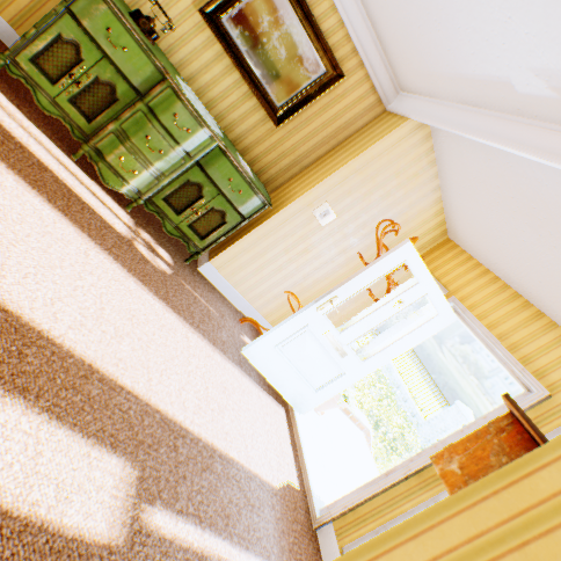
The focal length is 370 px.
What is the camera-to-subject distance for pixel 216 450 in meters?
2.85

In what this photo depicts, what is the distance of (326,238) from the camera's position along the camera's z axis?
456 cm

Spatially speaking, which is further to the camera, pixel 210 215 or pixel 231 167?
pixel 210 215

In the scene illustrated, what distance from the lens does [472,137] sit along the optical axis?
293 cm

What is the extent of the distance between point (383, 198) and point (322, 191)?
0.77m

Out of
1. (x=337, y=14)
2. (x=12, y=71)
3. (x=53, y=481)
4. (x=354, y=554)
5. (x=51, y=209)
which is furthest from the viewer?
(x=337, y=14)

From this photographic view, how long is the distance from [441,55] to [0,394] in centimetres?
377

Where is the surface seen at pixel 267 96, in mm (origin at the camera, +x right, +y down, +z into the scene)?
(-146, -2132, 4175)

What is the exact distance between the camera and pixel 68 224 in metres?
2.89

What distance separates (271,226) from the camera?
437 cm

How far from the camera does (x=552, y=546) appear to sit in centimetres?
120

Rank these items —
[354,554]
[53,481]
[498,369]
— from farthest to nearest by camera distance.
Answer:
1. [498,369]
2. [53,481]
3. [354,554]

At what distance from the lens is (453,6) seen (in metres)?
2.44

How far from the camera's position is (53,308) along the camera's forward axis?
7.54ft

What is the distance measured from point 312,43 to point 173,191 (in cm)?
226

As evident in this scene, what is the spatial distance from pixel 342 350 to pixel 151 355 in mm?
2082

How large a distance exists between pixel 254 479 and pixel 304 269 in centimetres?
247

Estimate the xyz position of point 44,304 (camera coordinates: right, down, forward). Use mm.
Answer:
(-1370, 129, 2260)

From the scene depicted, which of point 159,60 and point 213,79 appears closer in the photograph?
point 159,60

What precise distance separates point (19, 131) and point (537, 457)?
3923mm

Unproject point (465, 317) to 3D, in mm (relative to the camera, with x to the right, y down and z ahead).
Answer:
(1973, 378, 3869)

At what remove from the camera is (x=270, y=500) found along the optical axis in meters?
3.08

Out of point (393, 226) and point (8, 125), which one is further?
point (393, 226)
